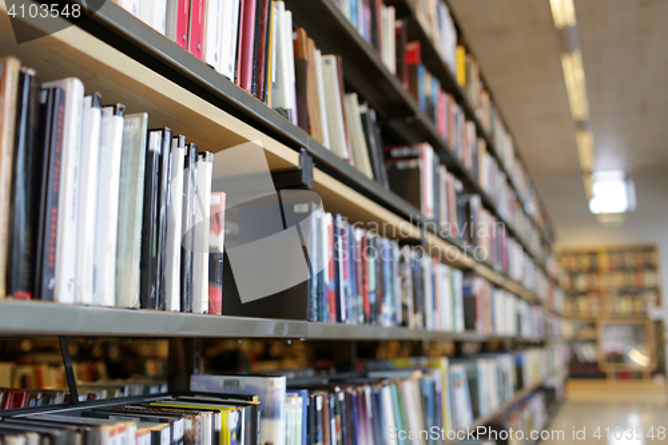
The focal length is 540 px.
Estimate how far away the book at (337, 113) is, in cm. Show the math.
Opposite edges: (326, 54), (340, 157)
Real size ≈ 26.3 cm
Size in pixels = √((340 - 326)² + (157 - 54)²) = 104 px
Distance = focal length × real size / size in pixels = 540 × 26.3 / 104 = 136.6 cm
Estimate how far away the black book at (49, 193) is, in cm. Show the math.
Opposite edges: (52, 87), (47, 300)
Real size ≈ 22.8 cm
Size in pixels = √((52 - 47)² + (300 - 87)²) = 213 px
Distance = focal length × real size / size in pixels = 540 × 22.8 / 213 = 57.8 cm
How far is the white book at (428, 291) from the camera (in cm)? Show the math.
Opposite edges: (426, 253), (430, 329)
Real size ≈ 28.1 cm
Size in pixels = √((430 - 426)² + (329 - 253)²) = 76 px
Distance = focal length × real size / size in pixels = 540 × 28.1 / 76 = 199.7 cm
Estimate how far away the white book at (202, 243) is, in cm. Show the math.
Opposite edges: (203, 151), (199, 312)
Real size ≈ 23.8 cm
Size in pixels = √((203 - 199)² + (312 - 151)²) = 161 px
Distance = focal length × real size / size in pixels = 540 × 23.8 / 161 = 79.8 cm
